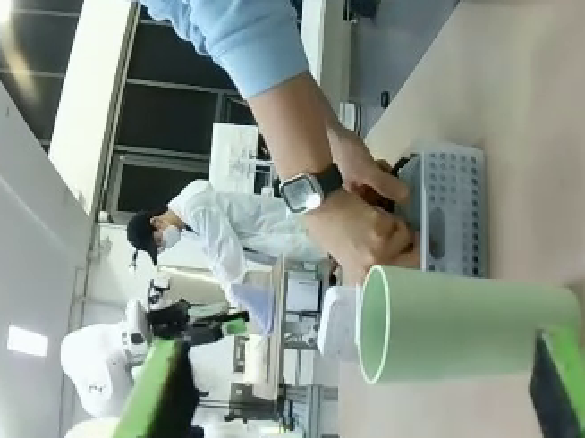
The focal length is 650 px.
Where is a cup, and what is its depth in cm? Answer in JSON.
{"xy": [460, 322], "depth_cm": 43.0}
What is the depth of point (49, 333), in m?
4.546
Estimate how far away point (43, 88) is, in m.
5.236
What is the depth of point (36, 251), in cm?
432.6
